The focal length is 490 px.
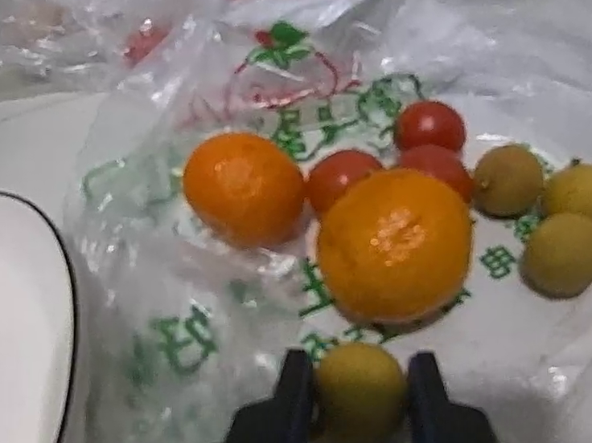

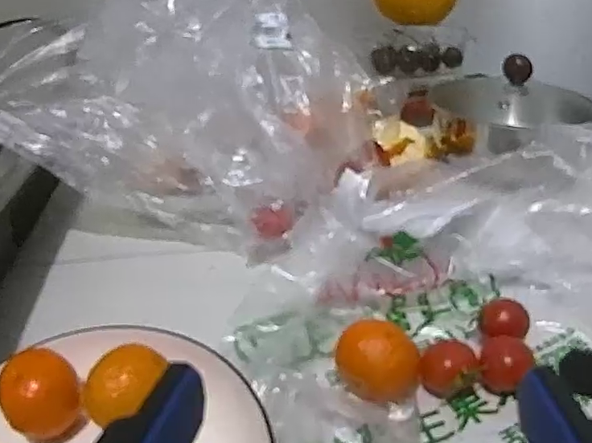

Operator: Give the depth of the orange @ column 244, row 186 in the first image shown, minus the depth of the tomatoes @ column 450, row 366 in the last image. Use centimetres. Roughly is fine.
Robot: -8 centimeters
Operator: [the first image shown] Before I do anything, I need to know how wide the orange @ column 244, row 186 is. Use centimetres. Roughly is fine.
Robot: 4 centimeters
